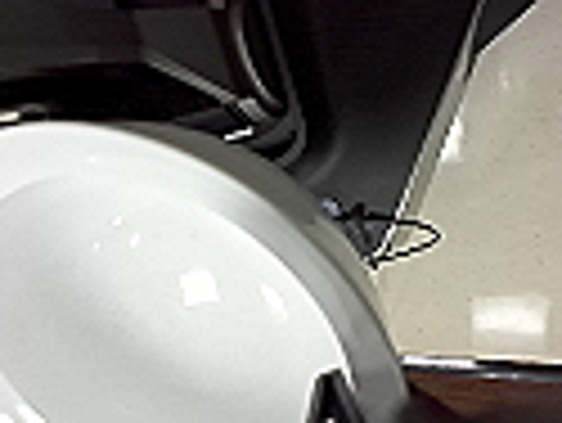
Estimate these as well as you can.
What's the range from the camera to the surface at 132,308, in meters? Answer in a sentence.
The distance between the lens and the surface at 132,308 is 0.174 m.
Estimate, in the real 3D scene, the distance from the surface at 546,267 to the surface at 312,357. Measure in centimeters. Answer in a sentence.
As the crow flies, the surface at 546,267 to the surface at 312,357 is 72.4 cm.
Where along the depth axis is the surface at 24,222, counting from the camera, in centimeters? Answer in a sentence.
Measured from the camera, the surface at 24,222 is 15.5 cm away.
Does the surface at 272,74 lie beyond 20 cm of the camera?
yes
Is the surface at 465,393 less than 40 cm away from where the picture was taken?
no
